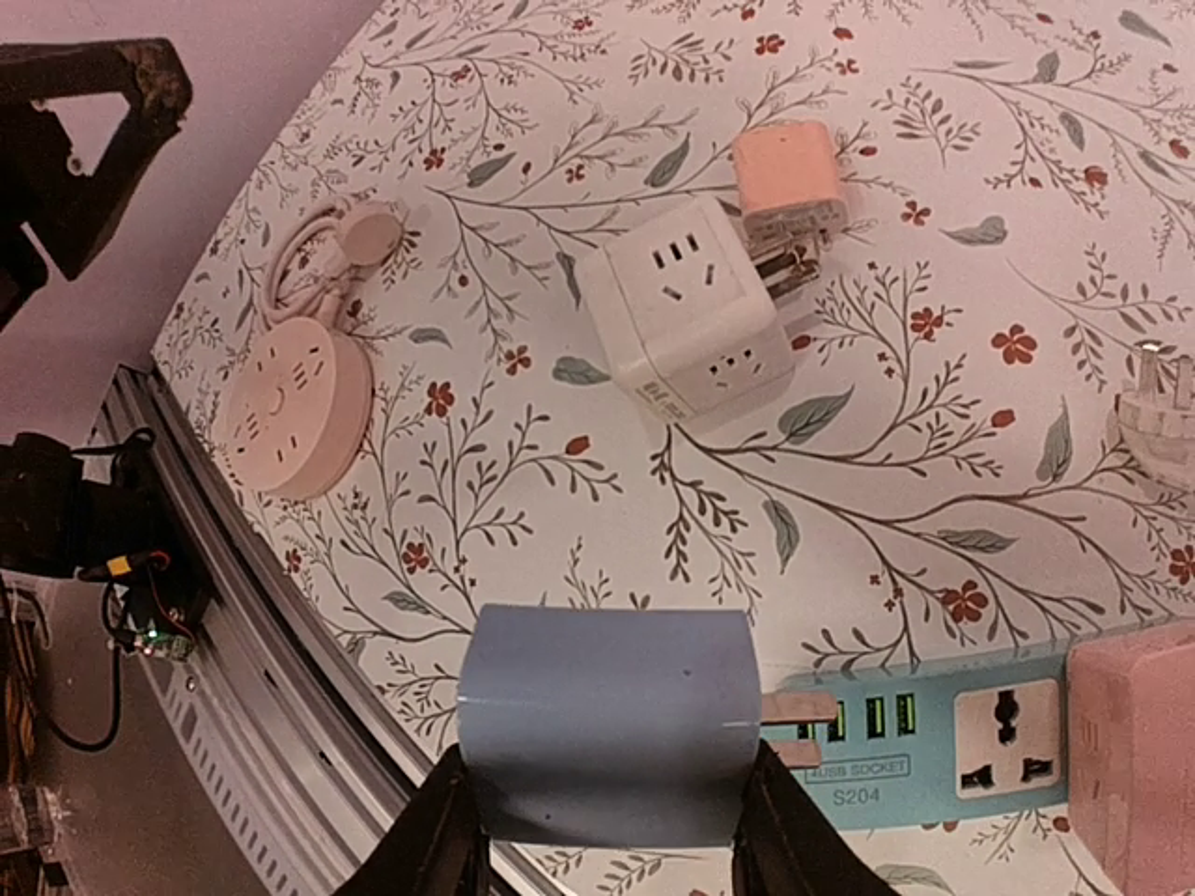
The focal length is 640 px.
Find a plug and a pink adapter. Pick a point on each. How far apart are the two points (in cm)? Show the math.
Plug: at (678, 299), depth ≈ 19.9 cm
Pink adapter: at (1130, 700), depth ≈ 9.5 cm
Gap across the image ≈ 13.3 cm
Depth gap = 19.9 - 9.5 = 10.4 cm
Distance = √(gap across the image² + depth gap²) = √(13.3² + 10.4²) = 16.9 cm
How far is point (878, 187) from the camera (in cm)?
23.7
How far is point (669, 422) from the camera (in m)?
0.252
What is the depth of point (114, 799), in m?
0.369
